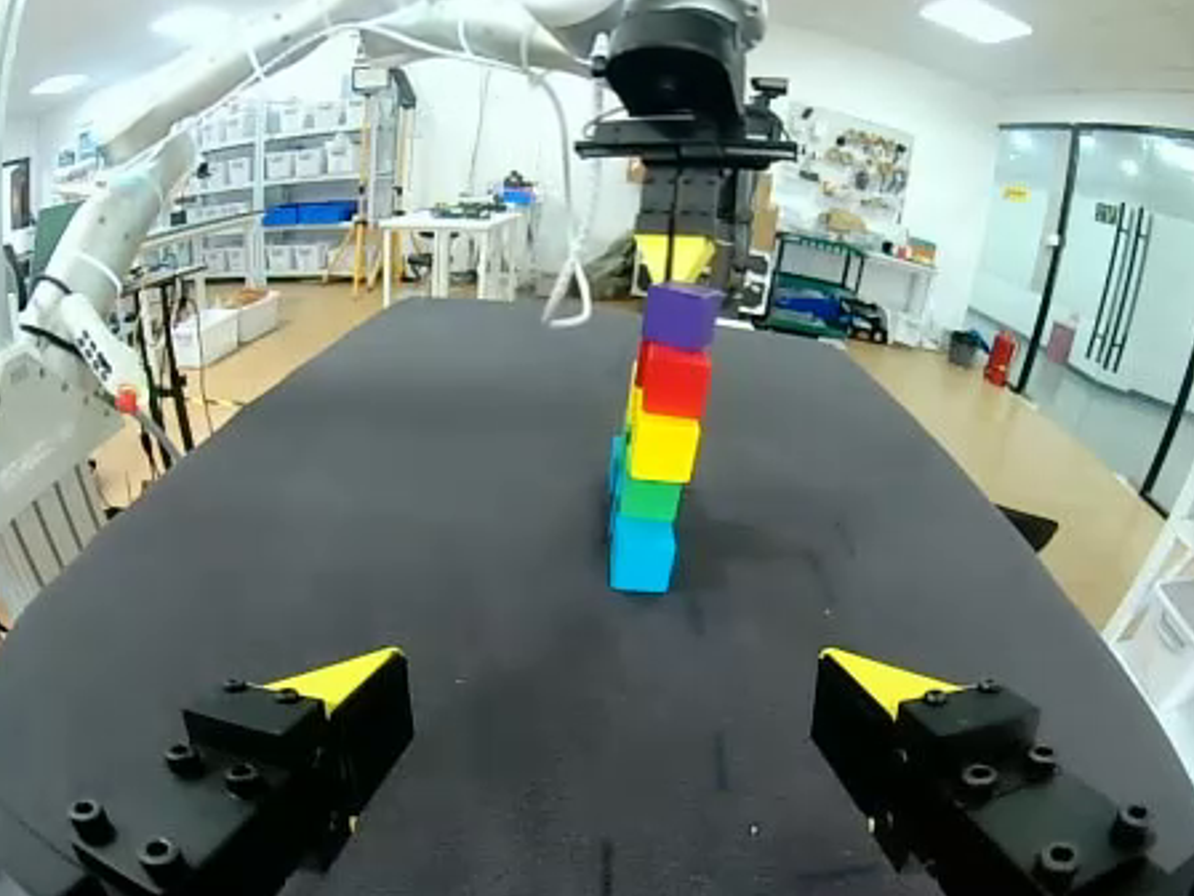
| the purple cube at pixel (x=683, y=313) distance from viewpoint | 27.1cm |
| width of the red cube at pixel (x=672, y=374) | 3.4cm |
